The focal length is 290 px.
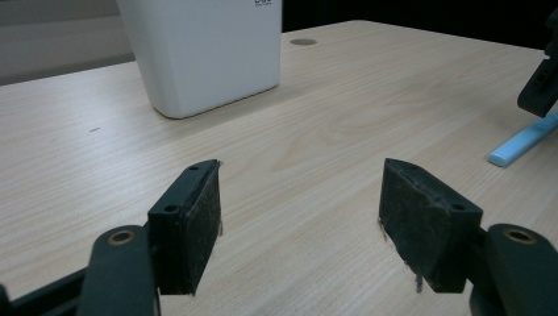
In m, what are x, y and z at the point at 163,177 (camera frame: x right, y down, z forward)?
(-0.082, 0.014, 0.203)

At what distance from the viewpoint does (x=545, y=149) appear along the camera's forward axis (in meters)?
0.226

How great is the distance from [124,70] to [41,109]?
0.431 ft

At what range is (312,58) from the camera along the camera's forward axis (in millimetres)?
429

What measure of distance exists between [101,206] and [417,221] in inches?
7.14

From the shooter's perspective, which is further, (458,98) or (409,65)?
(409,65)

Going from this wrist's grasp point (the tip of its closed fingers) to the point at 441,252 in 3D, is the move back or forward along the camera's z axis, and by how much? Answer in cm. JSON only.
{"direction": "back", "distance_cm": 4.4}

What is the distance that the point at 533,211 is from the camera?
0.173m

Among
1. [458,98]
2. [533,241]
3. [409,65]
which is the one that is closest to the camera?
[533,241]

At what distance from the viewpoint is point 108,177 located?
203mm

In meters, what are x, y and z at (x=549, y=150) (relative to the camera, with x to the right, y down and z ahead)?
(0.214, -0.006, 0.225)

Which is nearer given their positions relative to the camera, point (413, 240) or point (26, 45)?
point (413, 240)

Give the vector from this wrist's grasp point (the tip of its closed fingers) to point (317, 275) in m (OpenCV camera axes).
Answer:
(0.009, 0.050, 0.026)

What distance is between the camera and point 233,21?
25.6 cm

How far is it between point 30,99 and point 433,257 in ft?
1.372

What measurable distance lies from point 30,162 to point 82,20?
1.484 m

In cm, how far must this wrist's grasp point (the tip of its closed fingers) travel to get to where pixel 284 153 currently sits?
11.2

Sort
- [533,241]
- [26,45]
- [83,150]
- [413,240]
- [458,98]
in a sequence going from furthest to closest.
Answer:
[26,45] → [458,98] → [83,150] → [413,240] → [533,241]

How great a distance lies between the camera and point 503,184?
19.2 centimetres

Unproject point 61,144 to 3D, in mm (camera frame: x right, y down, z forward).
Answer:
(-186, -12, 241)

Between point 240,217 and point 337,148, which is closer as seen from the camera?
point 240,217

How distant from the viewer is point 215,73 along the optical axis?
0.269 meters

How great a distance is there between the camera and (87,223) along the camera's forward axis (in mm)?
168

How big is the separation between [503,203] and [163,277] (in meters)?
0.201

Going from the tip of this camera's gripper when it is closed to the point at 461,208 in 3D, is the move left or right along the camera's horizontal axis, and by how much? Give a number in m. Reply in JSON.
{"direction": "right", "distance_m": 0.034}

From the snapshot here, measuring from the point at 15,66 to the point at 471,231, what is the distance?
1.775 m

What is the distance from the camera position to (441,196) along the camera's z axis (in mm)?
72
